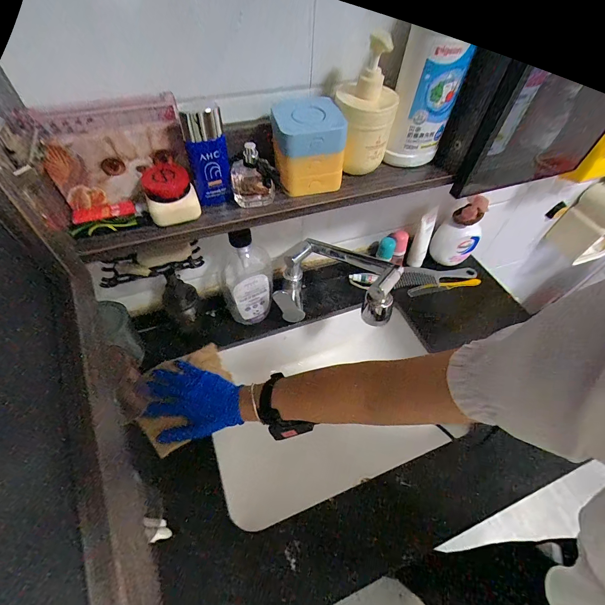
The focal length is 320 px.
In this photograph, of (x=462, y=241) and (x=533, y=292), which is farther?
(x=533, y=292)

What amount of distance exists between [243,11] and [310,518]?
0.727m

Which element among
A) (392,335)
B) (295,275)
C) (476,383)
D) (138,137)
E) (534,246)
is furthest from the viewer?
(534,246)

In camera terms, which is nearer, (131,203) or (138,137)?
(138,137)

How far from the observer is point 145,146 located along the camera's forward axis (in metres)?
0.351

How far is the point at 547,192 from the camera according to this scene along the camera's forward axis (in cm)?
85.7

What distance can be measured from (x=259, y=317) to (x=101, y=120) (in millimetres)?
399

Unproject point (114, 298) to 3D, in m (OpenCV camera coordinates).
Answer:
(-0.337, -0.008, 0.575)

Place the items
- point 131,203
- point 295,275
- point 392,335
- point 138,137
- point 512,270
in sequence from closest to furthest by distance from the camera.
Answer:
point 138,137, point 131,203, point 295,275, point 392,335, point 512,270

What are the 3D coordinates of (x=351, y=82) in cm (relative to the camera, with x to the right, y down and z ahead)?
(6.2, -28.1, 40.9)

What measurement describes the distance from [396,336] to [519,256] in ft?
2.172

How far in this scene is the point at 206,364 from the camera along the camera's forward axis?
591mm

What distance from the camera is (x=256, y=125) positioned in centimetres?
39.6

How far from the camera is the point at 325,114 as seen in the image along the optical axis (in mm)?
377

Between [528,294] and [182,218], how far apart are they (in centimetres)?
141.3

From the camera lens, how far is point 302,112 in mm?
381

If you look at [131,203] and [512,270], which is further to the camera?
[512,270]

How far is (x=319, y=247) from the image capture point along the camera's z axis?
59.7 centimetres

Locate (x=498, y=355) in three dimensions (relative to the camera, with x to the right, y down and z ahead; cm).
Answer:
(15.5, 4.2, 25.3)

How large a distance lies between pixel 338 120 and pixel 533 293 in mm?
1312

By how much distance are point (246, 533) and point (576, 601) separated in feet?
1.292

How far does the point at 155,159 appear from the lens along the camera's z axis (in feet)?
1.180

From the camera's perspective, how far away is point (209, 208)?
390 mm
